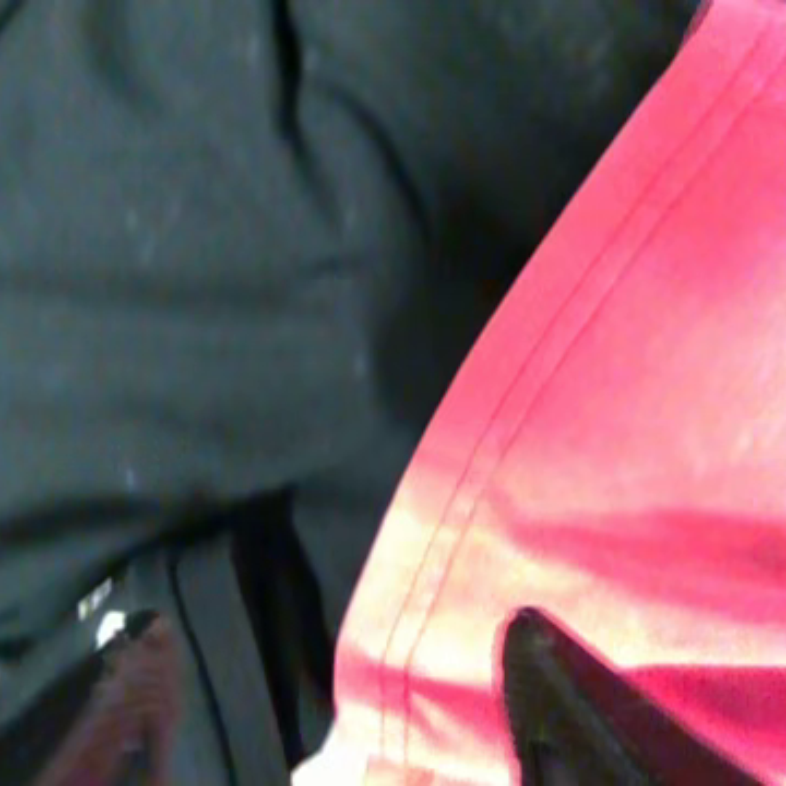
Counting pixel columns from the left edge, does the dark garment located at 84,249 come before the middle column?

yes

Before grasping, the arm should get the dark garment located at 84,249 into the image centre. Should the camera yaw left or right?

left

